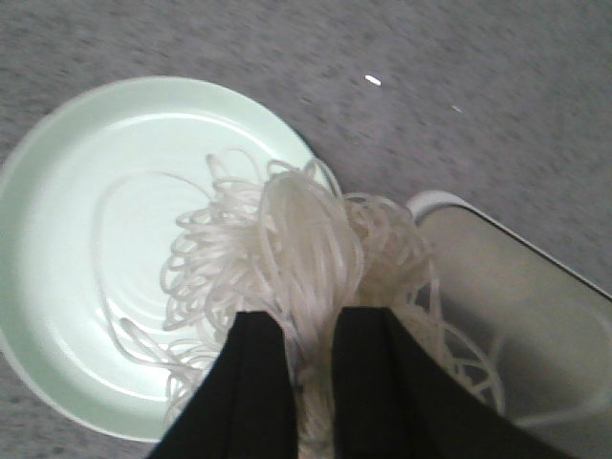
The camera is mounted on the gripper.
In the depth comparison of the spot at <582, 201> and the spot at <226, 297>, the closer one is the spot at <226, 297>.
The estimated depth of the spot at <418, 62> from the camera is 0.29 m.
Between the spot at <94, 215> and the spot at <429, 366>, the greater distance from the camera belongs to the spot at <94, 215>.
